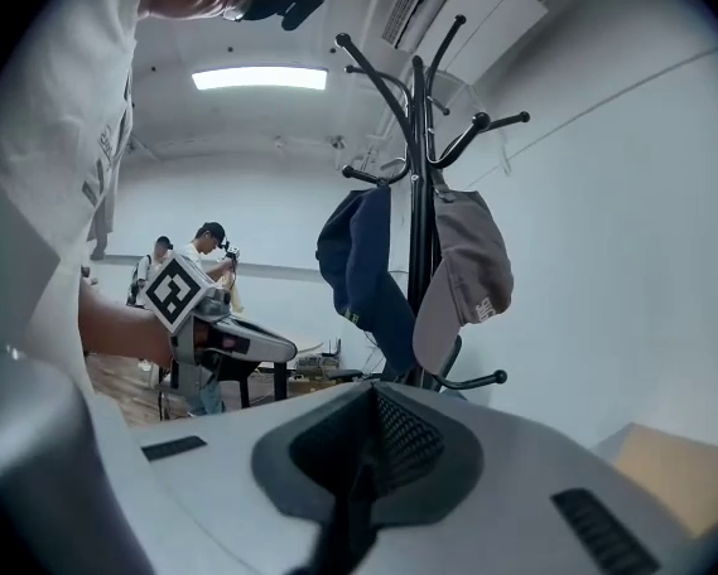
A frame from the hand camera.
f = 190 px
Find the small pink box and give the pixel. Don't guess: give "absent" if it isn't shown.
absent
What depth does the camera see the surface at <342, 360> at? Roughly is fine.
247 centimetres
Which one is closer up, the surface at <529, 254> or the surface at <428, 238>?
The surface at <428, 238>
